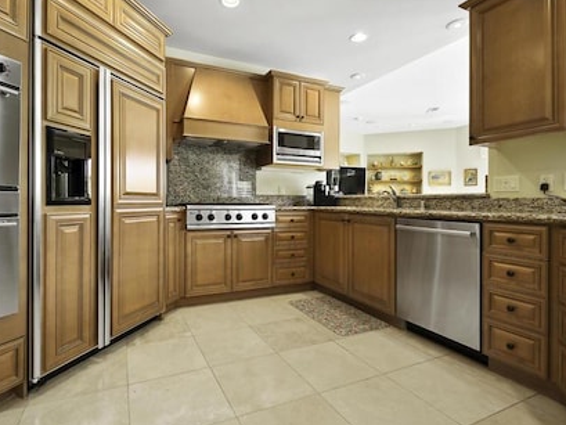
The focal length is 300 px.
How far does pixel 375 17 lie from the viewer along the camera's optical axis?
2.66m

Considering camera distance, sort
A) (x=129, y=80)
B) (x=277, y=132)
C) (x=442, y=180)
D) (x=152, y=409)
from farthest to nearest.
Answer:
(x=442, y=180), (x=277, y=132), (x=129, y=80), (x=152, y=409)

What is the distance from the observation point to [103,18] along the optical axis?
164 cm

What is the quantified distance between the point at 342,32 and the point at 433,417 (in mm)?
2951

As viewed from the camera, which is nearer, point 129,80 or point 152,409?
point 152,409

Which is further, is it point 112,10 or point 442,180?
point 442,180

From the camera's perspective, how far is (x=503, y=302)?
1.86 metres

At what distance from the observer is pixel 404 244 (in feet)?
7.78

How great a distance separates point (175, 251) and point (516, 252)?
237cm

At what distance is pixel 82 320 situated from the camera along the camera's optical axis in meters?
1.62

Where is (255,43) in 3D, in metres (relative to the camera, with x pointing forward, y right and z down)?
(2.97, -0.32, -1.74)

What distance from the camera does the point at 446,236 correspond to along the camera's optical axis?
6.93ft

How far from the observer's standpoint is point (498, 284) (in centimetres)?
188

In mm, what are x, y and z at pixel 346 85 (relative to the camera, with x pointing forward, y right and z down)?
(4209, 822, -1779)

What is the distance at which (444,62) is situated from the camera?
4134 mm

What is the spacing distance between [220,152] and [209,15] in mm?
1350

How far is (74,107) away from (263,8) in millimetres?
1762

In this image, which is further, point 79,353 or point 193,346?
point 193,346

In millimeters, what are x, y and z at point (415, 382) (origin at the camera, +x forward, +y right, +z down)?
(1750, 673, 890)

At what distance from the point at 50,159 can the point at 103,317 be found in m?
0.98

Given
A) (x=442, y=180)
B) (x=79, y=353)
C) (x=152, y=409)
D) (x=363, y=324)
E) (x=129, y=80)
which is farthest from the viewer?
(x=442, y=180)

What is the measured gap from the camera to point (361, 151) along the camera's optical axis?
27.7 ft

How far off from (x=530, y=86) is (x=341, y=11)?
1482 mm
